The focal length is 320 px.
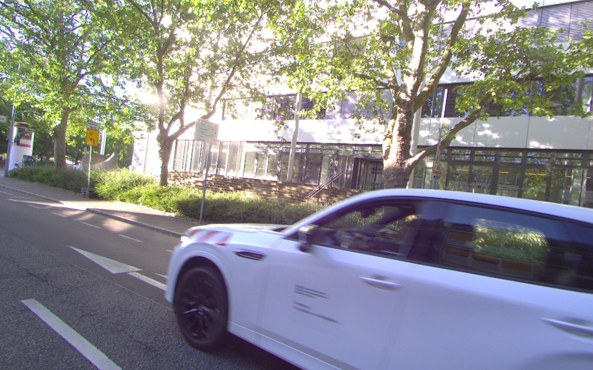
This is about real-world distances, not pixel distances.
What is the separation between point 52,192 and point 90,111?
25.7ft

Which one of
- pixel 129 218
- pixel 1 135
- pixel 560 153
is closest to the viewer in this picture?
pixel 129 218

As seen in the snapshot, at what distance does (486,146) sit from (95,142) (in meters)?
20.8

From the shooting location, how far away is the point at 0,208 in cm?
966

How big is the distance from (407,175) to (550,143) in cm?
1325

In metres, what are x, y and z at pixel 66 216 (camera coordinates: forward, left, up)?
(10.01, 7.27, -0.96)

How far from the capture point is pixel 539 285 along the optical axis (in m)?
2.92

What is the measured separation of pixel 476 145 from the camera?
18525 millimetres

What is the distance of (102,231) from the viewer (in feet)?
27.4

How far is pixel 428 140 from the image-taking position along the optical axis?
785 inches

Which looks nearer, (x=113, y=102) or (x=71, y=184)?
(x=71, y=184)

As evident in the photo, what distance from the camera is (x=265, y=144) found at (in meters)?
29.9

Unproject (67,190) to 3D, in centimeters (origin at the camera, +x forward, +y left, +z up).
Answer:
(1715, 1232, -30)

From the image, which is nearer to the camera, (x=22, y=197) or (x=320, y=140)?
(x=22, y=197)

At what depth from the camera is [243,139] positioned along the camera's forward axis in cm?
2792

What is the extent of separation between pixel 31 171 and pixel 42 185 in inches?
88.3

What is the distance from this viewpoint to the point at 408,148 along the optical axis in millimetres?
8740

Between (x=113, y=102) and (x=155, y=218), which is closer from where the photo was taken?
(x=155, y=218)

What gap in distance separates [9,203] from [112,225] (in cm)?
480

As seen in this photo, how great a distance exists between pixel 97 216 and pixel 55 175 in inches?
417

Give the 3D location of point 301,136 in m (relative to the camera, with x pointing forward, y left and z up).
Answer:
(24.81, -0.39, 3.64)

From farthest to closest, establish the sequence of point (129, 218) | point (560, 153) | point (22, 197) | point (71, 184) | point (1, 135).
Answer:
point (1, 135) → point (560, 153) → point (71, 184) → point (22, 197) → point (129, 218)

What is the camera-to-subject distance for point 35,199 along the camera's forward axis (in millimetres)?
13398
